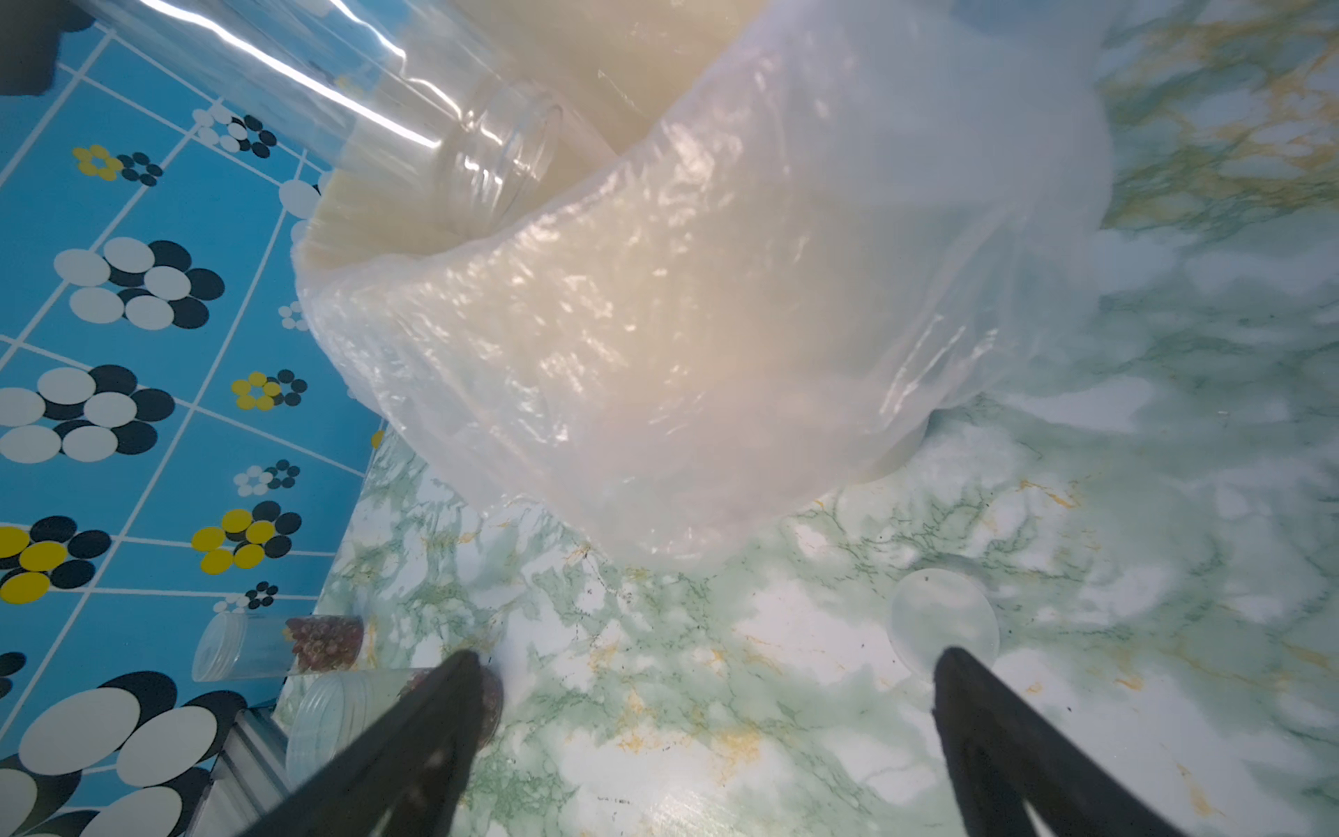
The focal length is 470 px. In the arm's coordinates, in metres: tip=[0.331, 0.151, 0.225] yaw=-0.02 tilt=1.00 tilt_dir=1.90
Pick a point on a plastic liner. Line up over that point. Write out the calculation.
Plastic liner: at (662, 361)
Spot straight below the gripper: (875, 663)
Gap right in the image: about 0.003 m
Gap up in the image: about 0.056 m
Image right, in the arm's axes = (cos(yaw), sin(yaw)) = (cos(-0.02), sin(-0.02)) = (1.000, -0.020)
Image up, in the arm's axes = (-sin(yaw), cos(yaw)) = (0.020, 1.000)
Move = gap right * image right + gap up * image up = 0.003 * (1.000, -0.020) + 0.056 * (0.020, 1.000) = (0.004, 0.056) m
New position = tip + move = (0.331, 0.151) + (0.004, 0.056) = (0.335, 0.207) m
Distance to move = sqrt(0.004^2 + 0.056^2) = 0.056 m
Already lined up (within 0.02 m)? 0.056 >= 0.02, so no
